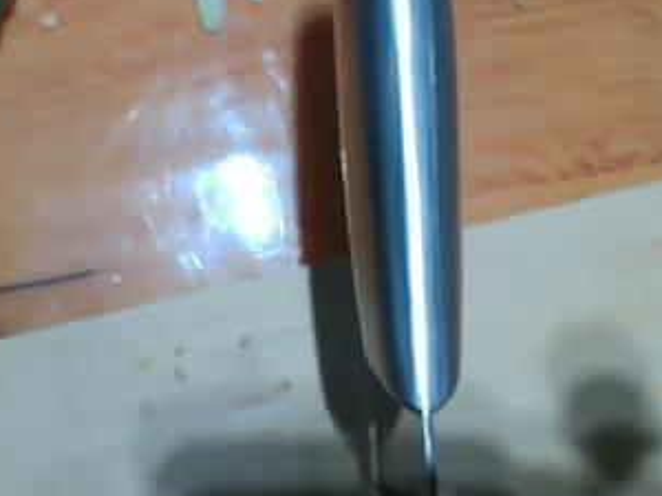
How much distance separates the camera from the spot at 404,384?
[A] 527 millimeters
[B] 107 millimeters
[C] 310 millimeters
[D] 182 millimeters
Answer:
[D]
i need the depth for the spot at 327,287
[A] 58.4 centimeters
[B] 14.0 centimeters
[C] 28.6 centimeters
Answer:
[C]
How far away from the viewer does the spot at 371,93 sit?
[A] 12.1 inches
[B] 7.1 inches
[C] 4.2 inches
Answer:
[B]
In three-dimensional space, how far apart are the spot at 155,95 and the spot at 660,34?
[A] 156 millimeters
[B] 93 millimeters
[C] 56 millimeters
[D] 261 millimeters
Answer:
[A]
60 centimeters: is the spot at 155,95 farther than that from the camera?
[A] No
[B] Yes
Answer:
[A]
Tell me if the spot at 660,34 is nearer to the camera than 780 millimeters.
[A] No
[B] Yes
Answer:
[B]
